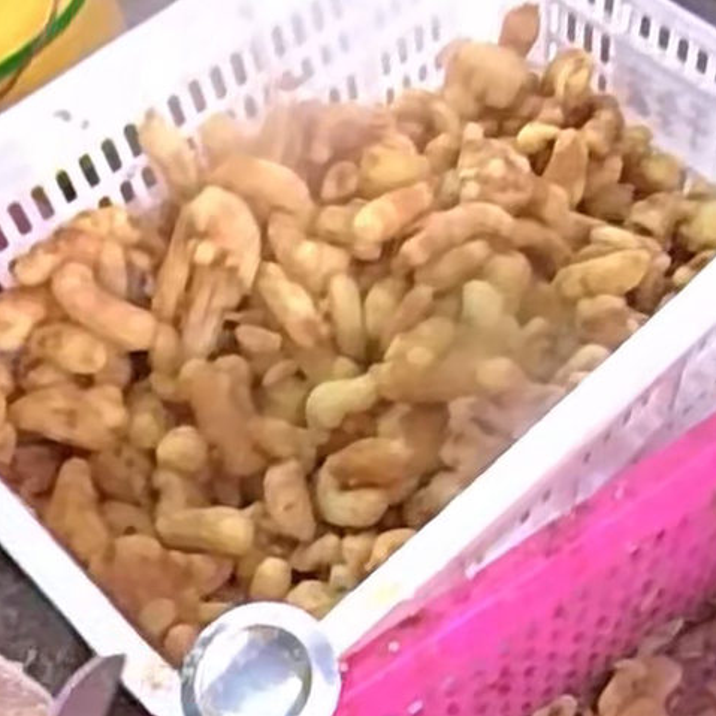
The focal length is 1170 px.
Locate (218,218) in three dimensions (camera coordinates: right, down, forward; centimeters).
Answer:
(-8.1, -8.2, 71.1)

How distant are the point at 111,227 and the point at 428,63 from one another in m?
0.290

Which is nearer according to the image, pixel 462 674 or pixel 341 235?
pixel 462 674

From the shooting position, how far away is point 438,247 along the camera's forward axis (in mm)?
705

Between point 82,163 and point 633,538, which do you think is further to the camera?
point 82,163

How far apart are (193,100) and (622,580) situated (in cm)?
38.8

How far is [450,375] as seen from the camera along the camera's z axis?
648mm

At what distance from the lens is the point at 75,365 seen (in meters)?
0.715

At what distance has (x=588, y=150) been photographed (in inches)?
31.35

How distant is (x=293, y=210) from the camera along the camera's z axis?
732 mm

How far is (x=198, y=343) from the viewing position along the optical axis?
2.445ft

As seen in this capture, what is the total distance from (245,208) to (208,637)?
317 millimetres

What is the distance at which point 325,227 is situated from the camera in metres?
0.729

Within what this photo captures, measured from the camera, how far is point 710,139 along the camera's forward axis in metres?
0.785

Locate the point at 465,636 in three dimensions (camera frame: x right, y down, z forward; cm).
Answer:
(4.7, 12.1, 50.5)

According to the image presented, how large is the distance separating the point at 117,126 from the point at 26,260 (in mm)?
94

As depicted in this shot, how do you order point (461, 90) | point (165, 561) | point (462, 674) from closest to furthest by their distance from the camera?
point (462, 674) → point (165, 561) → point (461, 90)

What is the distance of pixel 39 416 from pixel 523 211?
1.019 feet

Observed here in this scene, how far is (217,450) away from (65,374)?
0.100 meters

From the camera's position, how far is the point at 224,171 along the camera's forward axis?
72.2 centimetres

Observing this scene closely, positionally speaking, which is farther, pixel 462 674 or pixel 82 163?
pixel 82 163

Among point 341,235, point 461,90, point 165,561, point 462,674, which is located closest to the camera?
point 462,674

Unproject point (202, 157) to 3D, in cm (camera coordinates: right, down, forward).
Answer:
(-9.5, -12.4, 74.7)
